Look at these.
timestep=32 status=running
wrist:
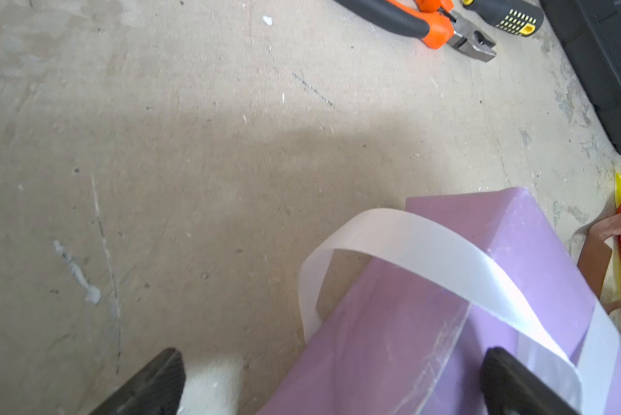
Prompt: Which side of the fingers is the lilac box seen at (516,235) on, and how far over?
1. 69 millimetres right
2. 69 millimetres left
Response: 1

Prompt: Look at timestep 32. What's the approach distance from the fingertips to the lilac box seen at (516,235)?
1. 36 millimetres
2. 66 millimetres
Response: 1

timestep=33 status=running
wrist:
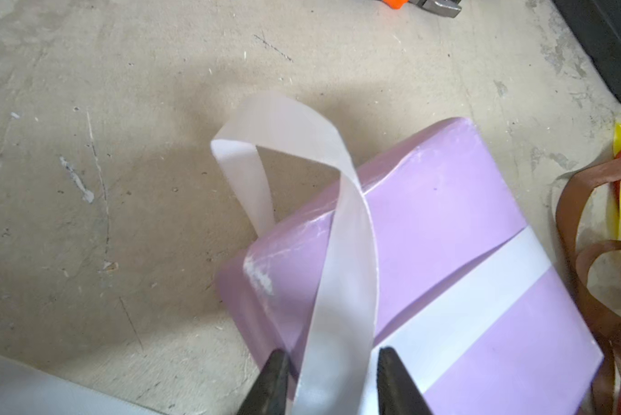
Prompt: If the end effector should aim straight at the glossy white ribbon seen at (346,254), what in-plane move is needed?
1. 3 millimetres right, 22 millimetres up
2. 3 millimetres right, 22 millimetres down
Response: 1

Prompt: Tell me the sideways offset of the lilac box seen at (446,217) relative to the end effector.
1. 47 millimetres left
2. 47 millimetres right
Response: 2

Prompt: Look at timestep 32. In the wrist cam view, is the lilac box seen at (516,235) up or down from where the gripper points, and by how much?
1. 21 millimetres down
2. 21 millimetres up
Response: 2

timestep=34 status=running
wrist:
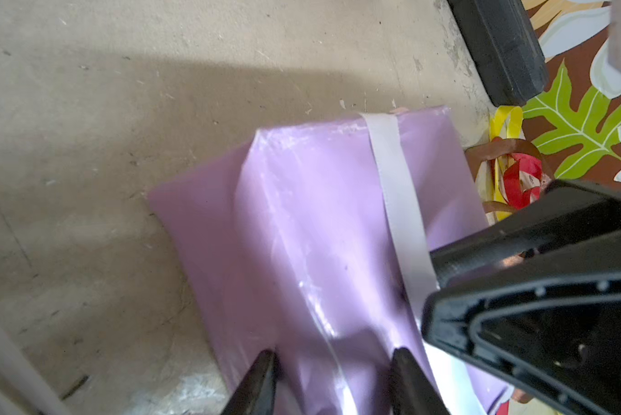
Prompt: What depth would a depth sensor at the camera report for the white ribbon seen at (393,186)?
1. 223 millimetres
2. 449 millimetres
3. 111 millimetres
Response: 3

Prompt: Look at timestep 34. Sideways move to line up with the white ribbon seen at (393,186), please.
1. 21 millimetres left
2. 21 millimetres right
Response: 2

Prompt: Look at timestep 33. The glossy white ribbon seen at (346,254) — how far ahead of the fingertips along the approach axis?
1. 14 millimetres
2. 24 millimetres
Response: 2

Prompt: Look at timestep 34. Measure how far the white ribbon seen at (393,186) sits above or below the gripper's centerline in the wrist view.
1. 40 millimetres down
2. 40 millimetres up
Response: 2

